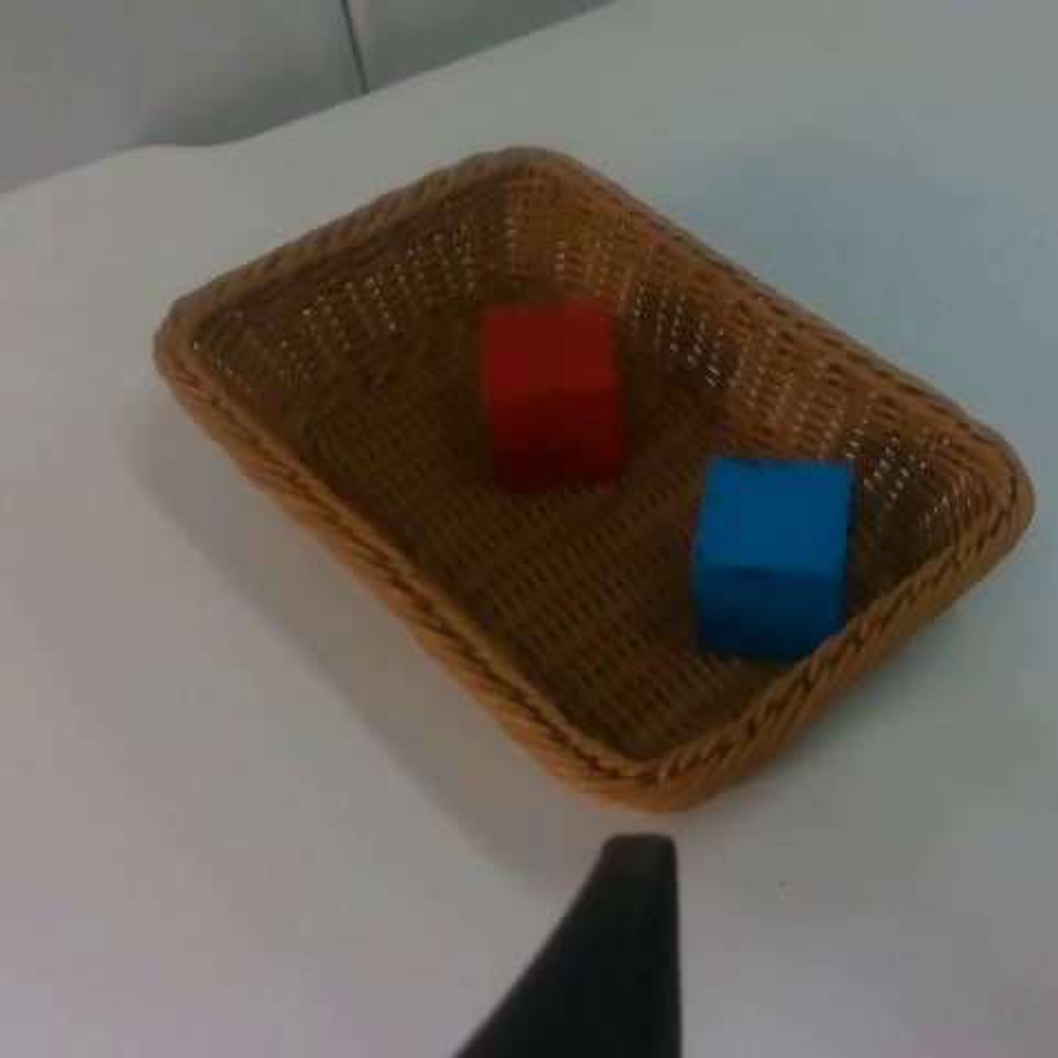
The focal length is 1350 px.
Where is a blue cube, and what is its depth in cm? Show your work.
Position in the image: (772, 530)
Edges: (765, 655), (775, 461)
Size in pixels = √((775 - 765)² + (655 - 461)²) = 194 px
True size ≈ 6.6 cm
Distance = focal length · true size / size in pixels = 1350 · 6.6 / 194 = 45.9 cm
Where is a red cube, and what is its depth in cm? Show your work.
Position in the image: (545, 353)
Edges: (539, 308), (561, 485)
Size in pixels = √((561 - 539)² + (485 - 308)²) = 178 px
True size ≈ 6.7 cm
Distance = focal length · true size / size in pixels = 1350 · 6.7 / 178 = 50.8 cm
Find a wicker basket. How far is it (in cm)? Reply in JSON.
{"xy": [320, 362], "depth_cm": 54.9}
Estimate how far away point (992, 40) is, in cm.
75.8
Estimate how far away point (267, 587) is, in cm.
50.7
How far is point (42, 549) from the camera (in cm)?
52.0
